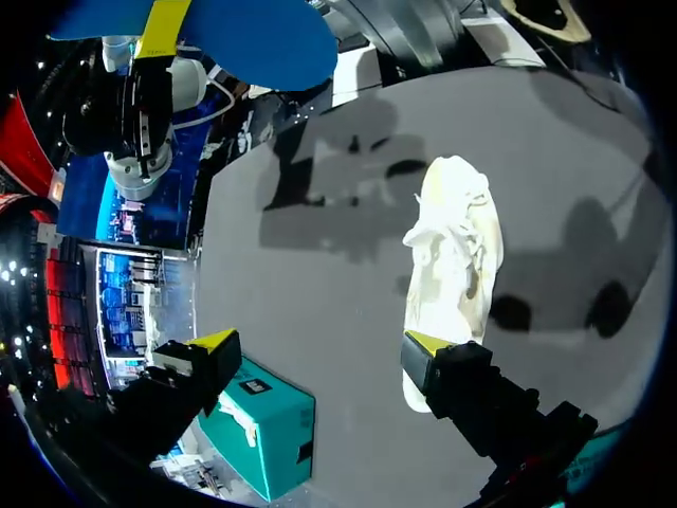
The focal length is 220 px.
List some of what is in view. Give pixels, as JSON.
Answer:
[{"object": "shoe", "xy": [449, 265]}]

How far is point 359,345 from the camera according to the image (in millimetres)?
336

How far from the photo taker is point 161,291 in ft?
13.74

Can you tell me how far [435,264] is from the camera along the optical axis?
18.4 centimetres

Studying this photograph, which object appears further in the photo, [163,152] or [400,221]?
[400,221]

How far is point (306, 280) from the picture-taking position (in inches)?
16.42

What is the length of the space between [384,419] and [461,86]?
1.878 ft

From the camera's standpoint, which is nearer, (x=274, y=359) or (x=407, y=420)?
(x=407, y=420)

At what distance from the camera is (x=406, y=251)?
1.004 ft

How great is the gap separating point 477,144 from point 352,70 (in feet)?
2.44

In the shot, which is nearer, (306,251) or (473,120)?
(473,120)

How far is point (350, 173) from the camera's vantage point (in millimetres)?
376

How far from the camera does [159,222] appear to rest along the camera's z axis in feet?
8.10

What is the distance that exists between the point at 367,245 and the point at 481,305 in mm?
204

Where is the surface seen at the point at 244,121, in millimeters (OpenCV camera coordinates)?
(-1109, -1693, 2356)

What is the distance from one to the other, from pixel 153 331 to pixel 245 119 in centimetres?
590.4

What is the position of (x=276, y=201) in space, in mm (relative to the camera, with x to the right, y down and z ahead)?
(-126, -119, 497)

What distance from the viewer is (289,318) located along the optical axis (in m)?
0.44
